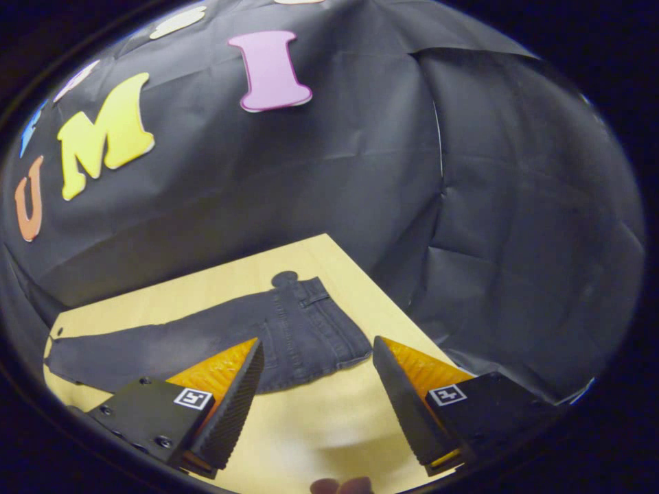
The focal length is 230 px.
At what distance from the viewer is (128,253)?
0.392 metres

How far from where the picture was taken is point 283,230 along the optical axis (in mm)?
559

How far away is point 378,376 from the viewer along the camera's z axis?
7.77 inches

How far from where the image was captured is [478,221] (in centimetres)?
57.4

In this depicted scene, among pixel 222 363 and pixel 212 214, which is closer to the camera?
pixel 222 363

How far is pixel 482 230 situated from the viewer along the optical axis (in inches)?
22.76

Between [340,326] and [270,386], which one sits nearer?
[270,386]

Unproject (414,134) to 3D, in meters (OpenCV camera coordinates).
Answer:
(0.251, -0.366, 0.523)

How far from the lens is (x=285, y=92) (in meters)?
0.380

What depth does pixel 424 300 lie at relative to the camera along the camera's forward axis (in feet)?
2.741

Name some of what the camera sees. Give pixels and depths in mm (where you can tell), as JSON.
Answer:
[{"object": "waist", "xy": [331, 322], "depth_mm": 265}, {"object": "table", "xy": [301, 440]}, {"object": "cuffs", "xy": [55, 357]}, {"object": "jeans", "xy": [176, 346], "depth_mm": 243}]

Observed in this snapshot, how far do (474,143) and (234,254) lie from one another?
761mm

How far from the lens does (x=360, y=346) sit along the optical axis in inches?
8.78

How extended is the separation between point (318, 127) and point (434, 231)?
53.6 cm

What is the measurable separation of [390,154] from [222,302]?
0.577m

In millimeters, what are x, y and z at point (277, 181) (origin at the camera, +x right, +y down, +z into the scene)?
(-121, -177, 490)

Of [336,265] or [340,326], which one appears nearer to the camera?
[340,326]

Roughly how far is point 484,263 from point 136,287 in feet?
3.619
